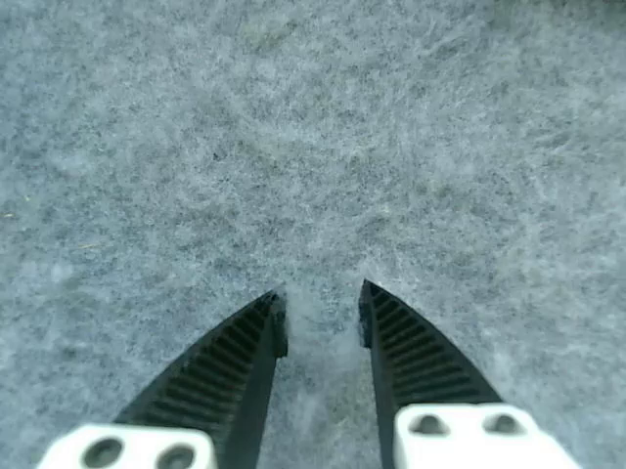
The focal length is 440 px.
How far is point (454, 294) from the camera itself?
12.7 cm

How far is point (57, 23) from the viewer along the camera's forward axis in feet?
0.47

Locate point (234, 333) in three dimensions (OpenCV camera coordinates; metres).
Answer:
(-0.019, 0.024, 0.105)

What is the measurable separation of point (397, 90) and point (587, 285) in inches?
3.08

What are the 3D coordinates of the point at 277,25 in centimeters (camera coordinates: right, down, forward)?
(-1.1, -6.4, 13.8)

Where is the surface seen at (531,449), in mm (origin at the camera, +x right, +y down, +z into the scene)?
(36, 36, 73)

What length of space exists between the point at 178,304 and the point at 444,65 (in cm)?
10.7

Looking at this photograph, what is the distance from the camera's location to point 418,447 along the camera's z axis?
7.5cm

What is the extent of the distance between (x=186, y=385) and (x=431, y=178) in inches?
3.43

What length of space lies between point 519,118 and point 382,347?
8.0 cm

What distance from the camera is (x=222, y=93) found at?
0.448 feet

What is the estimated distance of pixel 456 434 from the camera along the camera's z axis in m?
0.08

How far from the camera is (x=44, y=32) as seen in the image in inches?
5.61

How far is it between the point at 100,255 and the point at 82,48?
67 mm

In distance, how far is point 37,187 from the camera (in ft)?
0.45

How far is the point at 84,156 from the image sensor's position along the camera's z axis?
13.7 cm

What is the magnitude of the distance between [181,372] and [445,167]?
0.09m

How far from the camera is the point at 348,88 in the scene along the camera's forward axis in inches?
5.30
